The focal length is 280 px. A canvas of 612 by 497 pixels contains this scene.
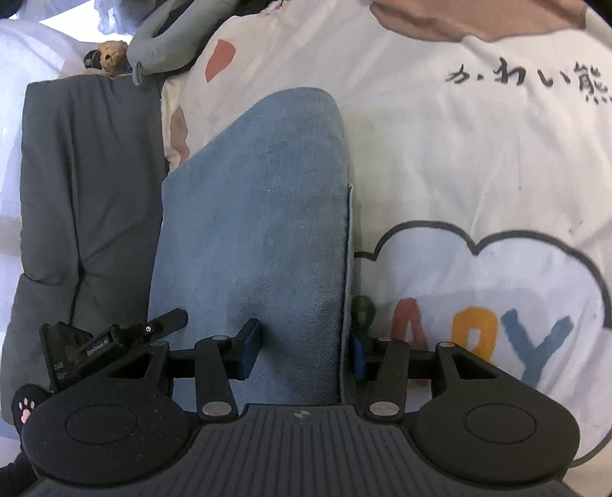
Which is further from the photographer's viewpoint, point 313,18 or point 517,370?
point 313,18

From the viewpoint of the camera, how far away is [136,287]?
0.572 m

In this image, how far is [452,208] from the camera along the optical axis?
0.125 metres

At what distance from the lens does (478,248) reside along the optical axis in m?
0.112

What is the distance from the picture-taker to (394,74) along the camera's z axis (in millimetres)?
157

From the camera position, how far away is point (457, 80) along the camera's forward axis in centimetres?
12.2

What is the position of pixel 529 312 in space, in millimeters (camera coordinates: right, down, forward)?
(92, 21, 89)

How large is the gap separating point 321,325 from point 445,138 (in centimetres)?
11.6

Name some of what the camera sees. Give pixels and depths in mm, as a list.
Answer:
- grey quilt (77, 191): 456 mm

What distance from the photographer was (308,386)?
11.4cm

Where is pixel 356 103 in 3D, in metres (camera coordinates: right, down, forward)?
(0.037, -0.115, 0.182)

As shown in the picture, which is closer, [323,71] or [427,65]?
[427,65]

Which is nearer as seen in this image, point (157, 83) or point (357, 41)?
point (357, 41)

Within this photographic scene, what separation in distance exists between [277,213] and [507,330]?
119 millimetres

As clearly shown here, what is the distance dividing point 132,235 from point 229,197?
490mm

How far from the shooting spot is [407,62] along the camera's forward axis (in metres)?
0.148

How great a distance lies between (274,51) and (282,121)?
23.7cm

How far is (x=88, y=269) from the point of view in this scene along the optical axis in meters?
0.513
